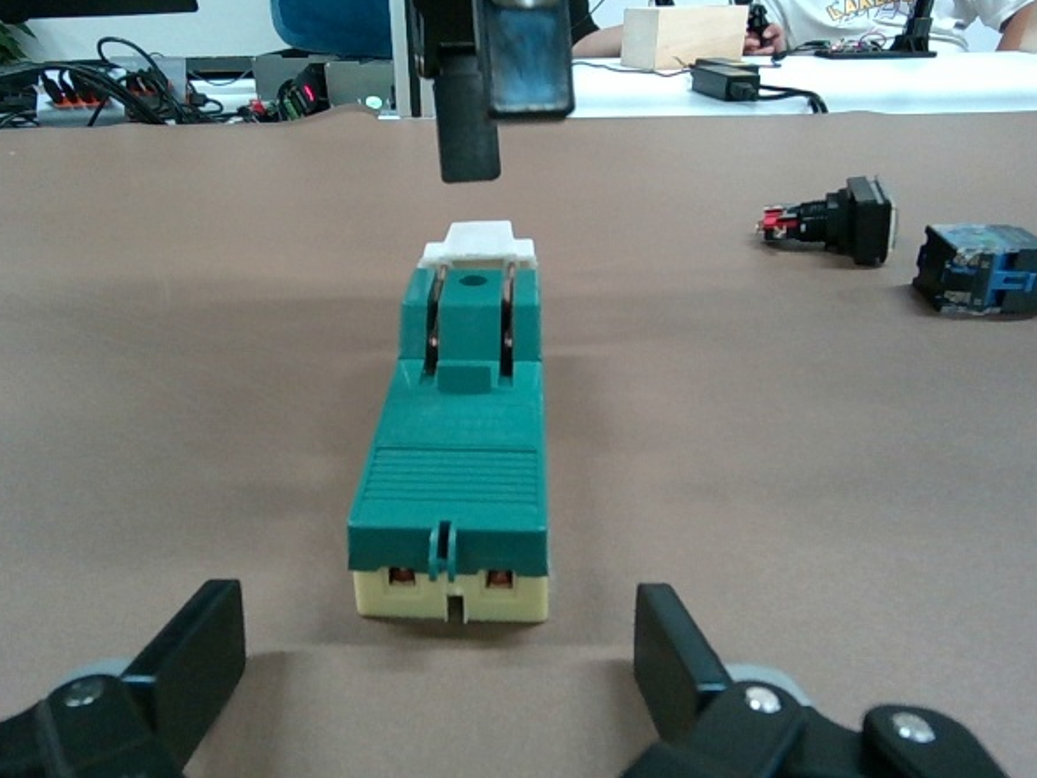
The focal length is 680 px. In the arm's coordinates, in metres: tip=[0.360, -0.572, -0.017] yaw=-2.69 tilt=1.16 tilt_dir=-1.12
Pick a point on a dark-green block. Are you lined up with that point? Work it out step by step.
Dark-green block: pixel (454, 445)
Spot straight below the gripper: (442, 621)
Offset right in the picture ≈ 0.004 m
Offset up in the picture ≈ 0.022 m
Picture right, in the arm's axes = (cos(yaw), sin(yaw)) = (cos(-2.69), sin(-2.69)) = (-0.900, -0.436)
Picture up, in the arm's axes = (-sin(yaw), cos(yaw)) = (0.436, -0.900)
Move = offset right * picture right + offset up * picture up = 0.004 * (-0.900, -0.436) + 0.022 * (0.436, -0.900) = (0.006, -0.022) m
New position = tip + move = (0.360, -0.572) + (0.006, -0.022) = (0.366, -0.594) m
Distance to move = sqrt(0.006^2 + (-0.022)^2) = 0.023 m
Lined up (within 0.02 m)? 0.023 >= 0.02, so no
